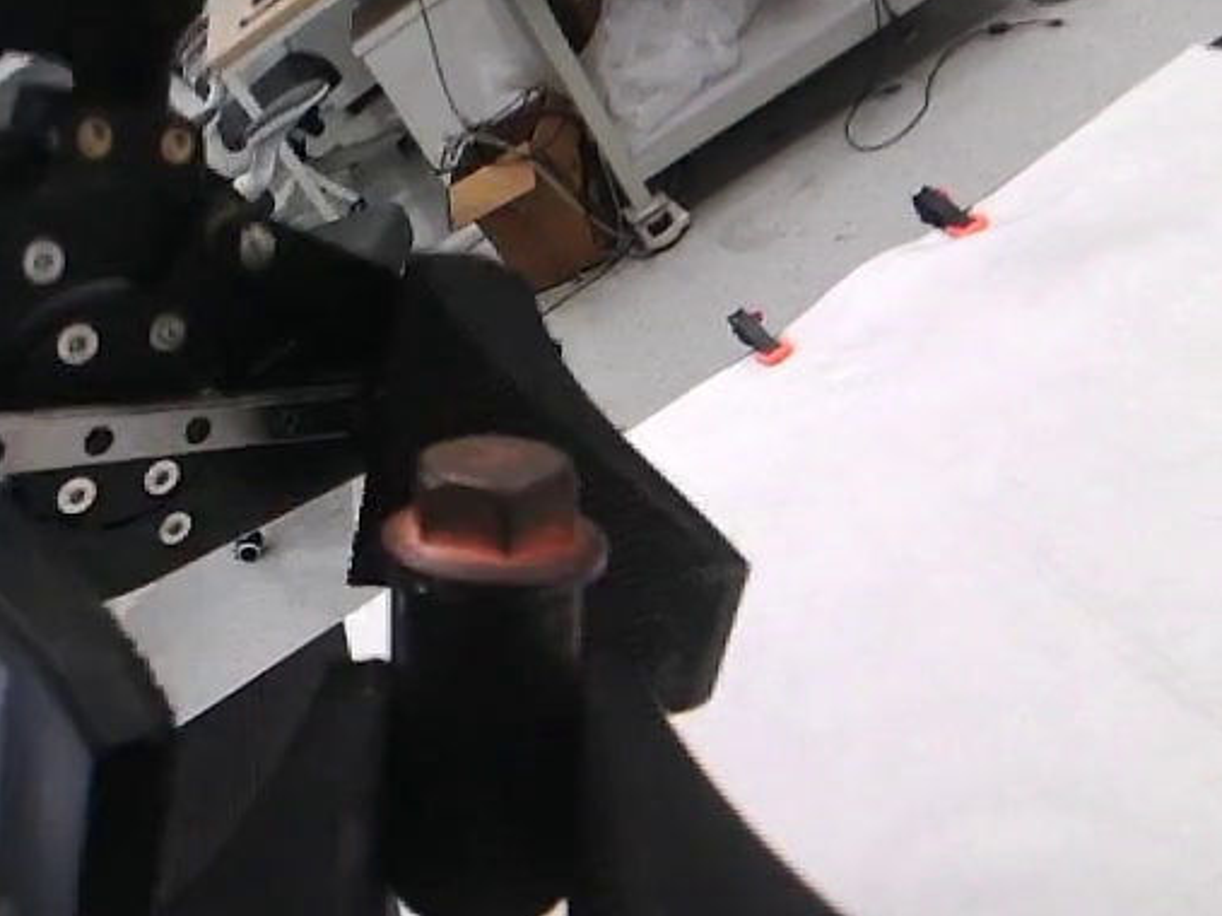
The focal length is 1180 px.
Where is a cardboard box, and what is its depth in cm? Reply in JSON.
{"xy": [536, 227], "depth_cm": 246.4}
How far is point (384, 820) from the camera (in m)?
0.09
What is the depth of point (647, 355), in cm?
217.4
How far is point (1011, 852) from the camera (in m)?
0.40
